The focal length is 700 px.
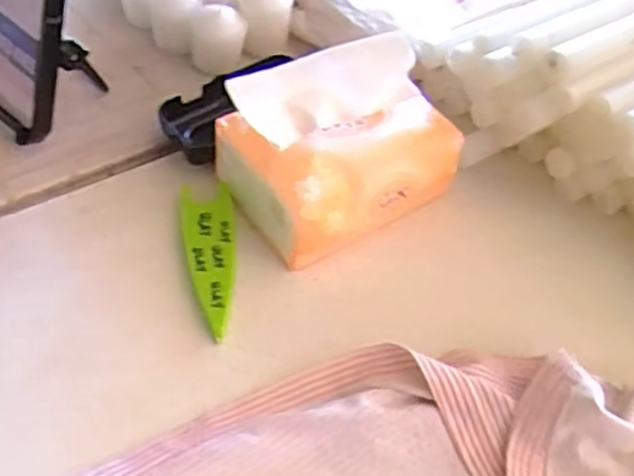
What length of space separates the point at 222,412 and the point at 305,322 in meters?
0.067

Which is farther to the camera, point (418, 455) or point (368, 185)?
point (368, 185)

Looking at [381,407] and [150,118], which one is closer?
[381,407]

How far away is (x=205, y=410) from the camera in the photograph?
35.6 centimetres

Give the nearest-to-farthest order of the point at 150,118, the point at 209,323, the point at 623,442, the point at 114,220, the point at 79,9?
1. the point at 623,442
2. the point at 209,323
3. the point at 114,220
4. the point at 150,118
5. the point at 79,9

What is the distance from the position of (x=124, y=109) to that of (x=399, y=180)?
0.205m

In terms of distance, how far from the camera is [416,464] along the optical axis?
340 mm

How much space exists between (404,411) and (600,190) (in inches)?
8.10

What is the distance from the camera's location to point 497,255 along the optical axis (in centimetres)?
43.1

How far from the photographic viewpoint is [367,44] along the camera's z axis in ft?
1.429

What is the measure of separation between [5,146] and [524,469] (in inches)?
14.16

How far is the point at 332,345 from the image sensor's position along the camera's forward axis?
1.239 ft

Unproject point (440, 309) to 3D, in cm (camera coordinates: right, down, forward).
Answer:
(7.2, 4.1, 40.5)

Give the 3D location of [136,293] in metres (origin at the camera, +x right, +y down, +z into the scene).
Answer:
(-0.100, 0.031, 0.393)

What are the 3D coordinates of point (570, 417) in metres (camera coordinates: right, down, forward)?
(0.121, 0.085, 0.333)

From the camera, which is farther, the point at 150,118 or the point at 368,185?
the point at 150,118

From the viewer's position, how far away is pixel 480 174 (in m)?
0.469

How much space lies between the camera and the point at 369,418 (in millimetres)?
341

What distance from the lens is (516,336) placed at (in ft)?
1.301

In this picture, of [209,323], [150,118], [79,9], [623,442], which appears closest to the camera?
[623,442]

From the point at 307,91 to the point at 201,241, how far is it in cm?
11.0

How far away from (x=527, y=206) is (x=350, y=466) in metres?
0.214

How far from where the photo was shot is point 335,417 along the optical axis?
34.0 centimetres
